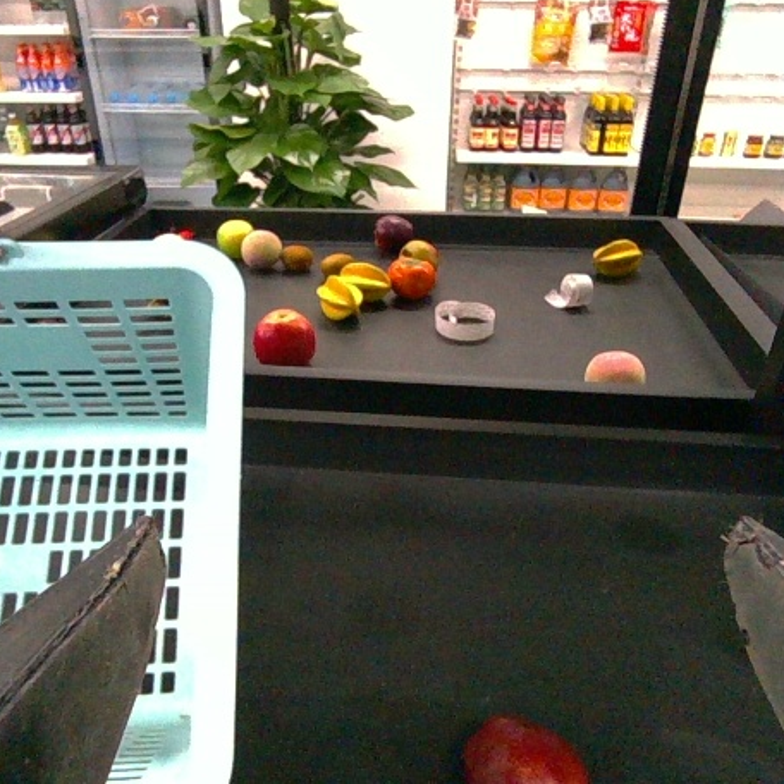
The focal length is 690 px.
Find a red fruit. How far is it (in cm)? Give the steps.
Location: (513, 750)
Opposite edges: (465, 750), (575, 750)
Apparent span = 575 - 465 = 110 px
True span ≈ 8.0 cm
Depth = focal length · true span / apparent span = 690 · 8.0 / 110 = 50.2 cm
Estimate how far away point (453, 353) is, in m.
1.11
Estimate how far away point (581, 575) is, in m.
0.69
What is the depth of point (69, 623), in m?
0.08
